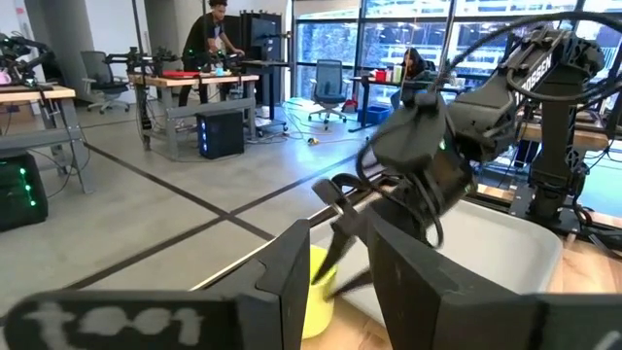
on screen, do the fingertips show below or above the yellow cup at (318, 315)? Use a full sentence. In the picture, the fingertips are above the yellow cup at (318, 315).
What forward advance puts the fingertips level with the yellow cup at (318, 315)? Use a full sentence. In the gripper's forward direction, the gap from the tips to the yellow cup at (318, 315) measures 20.8 cm.
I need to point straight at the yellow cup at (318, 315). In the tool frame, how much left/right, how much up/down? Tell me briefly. It's 0.4 cm left and 23.4 cm down.
